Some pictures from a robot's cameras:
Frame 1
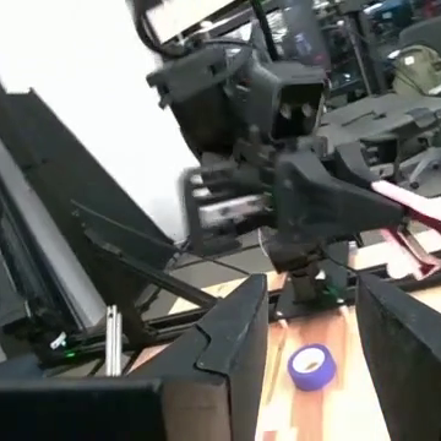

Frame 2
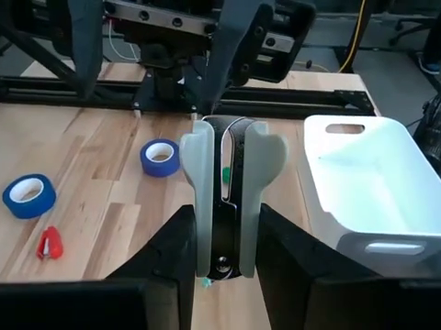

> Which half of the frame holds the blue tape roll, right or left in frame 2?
left
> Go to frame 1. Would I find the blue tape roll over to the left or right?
right
